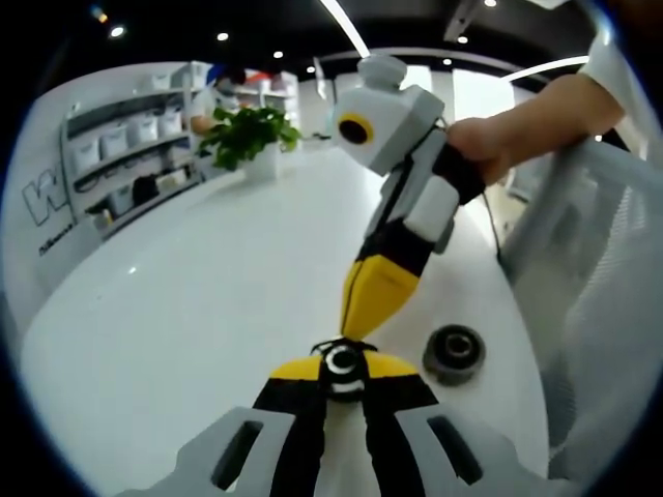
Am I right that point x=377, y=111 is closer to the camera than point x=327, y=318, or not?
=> yes
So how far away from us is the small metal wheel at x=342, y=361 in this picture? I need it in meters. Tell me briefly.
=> Around 0.120 m.
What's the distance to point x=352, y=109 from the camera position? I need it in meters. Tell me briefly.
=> Estimated at 0.125 m.
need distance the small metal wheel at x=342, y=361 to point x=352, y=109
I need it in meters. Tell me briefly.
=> My estimate is 0.162 m.
